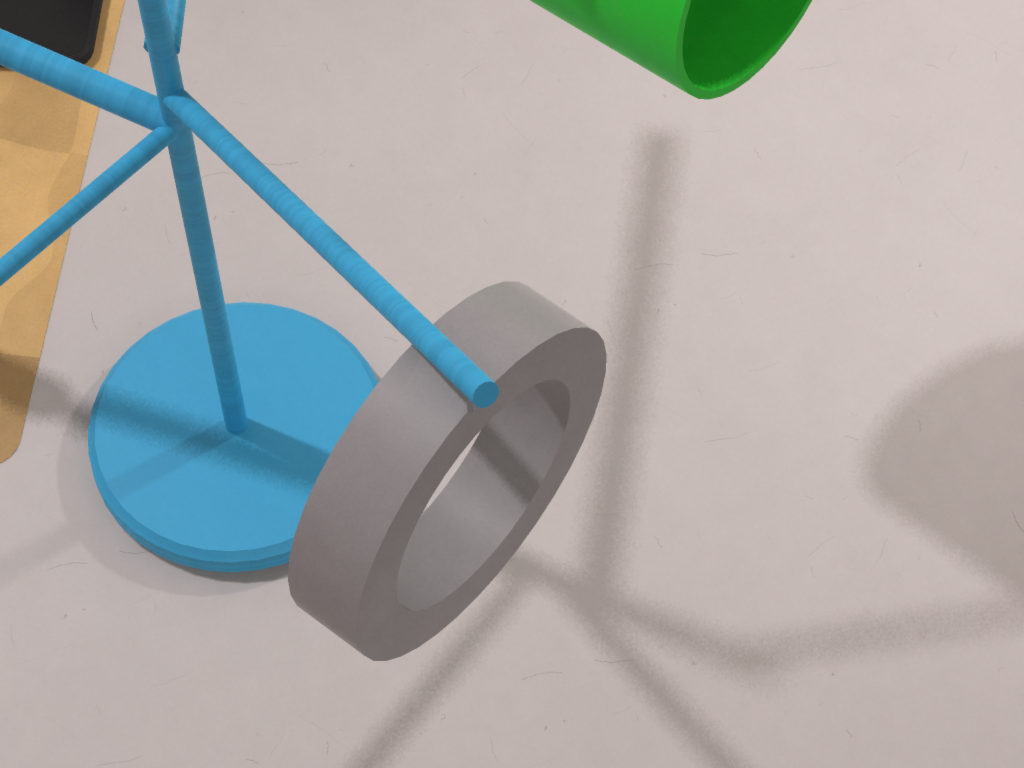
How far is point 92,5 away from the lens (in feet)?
3.609

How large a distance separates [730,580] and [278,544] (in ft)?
0.540

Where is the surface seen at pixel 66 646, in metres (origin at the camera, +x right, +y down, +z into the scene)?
(-0.160, 0.094, 0.962)

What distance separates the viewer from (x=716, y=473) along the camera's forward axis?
0.996m

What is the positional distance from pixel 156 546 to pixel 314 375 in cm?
8.9

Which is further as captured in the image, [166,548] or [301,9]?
[301,9]

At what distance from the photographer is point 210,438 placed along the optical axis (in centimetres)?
98.9

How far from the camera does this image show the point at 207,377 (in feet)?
3.290

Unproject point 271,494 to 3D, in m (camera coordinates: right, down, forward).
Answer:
(-0.088, 0.040, 0.977)

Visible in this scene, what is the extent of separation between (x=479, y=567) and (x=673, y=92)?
1.213 feet

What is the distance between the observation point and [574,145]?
1073 mm

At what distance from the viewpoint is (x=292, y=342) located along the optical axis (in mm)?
1010

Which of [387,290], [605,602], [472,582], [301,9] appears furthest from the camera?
[301,9]

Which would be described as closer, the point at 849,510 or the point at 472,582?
the point at 472,582

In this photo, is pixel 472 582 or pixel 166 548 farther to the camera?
pixel 166 548

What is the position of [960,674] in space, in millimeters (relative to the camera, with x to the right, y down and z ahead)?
(160, 104, 953)

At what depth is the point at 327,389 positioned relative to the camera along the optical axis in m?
1.000

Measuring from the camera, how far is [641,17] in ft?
2.515

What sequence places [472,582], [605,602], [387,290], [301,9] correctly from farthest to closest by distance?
[301,9] → [605,602] → [472,582] → [387,290]

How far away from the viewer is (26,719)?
948 millimetres

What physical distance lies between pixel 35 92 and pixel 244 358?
165 millimetres

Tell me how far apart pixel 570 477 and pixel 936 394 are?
0.143m

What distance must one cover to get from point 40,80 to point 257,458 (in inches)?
8.04
